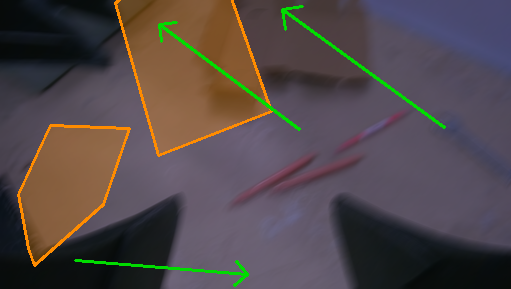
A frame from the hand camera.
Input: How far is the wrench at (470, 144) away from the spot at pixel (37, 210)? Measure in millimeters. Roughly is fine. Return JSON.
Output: {"result_mm": 663}
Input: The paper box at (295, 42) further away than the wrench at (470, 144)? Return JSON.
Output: {"result": true}
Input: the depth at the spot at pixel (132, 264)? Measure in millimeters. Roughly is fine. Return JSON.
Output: {"result_mm": 91}
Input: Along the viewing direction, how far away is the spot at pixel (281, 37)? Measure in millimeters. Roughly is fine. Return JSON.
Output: {"result_mm": 526}
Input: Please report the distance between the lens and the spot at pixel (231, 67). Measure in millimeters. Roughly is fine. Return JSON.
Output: {"result_mm": 499}
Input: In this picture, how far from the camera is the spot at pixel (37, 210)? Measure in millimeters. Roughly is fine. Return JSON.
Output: {"result_mm": 400}
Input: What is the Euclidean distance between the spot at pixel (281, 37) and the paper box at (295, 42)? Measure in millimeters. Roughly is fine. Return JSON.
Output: {"result_mm": 32}
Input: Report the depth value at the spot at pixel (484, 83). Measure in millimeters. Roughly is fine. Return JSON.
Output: {"result_mm": 433}
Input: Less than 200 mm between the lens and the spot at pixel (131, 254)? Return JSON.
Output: {"result": true}
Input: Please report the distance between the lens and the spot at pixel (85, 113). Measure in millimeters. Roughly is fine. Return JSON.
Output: {"result_mm": 481}
